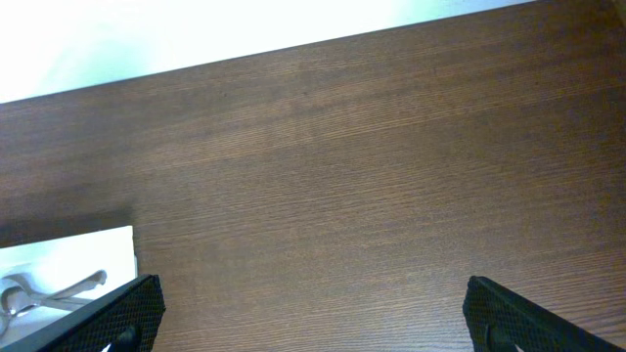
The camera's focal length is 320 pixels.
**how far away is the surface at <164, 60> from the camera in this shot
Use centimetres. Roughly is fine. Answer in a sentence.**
The camera sees the surface at <164, 60> at a depth of 44 centimetres.

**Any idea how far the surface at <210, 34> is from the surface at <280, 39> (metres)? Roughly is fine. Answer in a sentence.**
Taking depth into account, the surface at <210, 34> and the surface at <280, 39> are 0.09 metres apart.

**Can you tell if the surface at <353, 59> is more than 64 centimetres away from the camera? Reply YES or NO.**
NO

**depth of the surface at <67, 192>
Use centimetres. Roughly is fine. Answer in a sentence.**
From the viewpoint of this photo, the surface at <67, 192> is 42 centimetres away.

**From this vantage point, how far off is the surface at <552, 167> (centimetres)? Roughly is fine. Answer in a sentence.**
Measured from the camera, the surface at <552, 167> is 38 centimetres away.

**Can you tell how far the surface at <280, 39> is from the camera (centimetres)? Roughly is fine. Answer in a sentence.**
In camera coordinates, the surface at <280, 39> has a depth of 43 centimetres.

